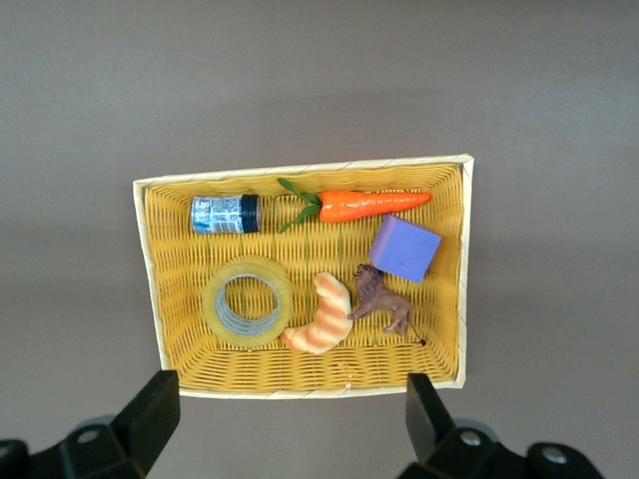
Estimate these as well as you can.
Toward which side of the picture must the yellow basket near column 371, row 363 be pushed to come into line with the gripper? Left
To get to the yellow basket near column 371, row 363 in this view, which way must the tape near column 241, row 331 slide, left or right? Right
